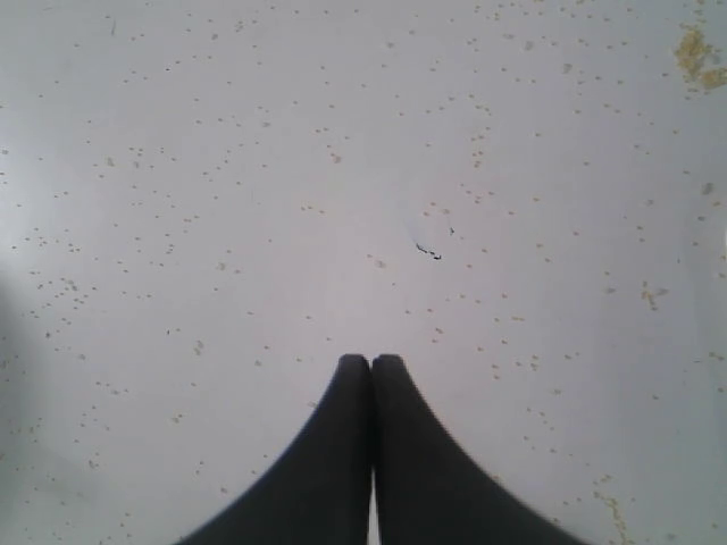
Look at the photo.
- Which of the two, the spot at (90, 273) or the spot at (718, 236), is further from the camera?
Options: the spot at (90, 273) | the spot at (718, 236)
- the spot at (90, 273)
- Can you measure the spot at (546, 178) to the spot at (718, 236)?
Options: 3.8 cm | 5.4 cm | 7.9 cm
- 7.9 cm
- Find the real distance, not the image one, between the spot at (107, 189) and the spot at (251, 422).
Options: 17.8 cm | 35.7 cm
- 17.8 cm
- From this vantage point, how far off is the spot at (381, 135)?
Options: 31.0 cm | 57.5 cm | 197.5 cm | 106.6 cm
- 31.0 cm
